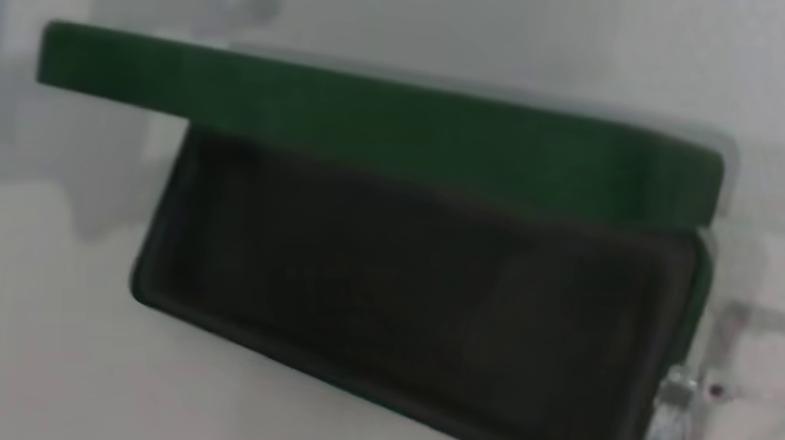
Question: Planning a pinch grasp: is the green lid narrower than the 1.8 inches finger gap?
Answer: yes

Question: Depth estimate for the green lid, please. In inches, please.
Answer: 6.8 inches

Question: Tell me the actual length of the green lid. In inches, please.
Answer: 6.4 inches

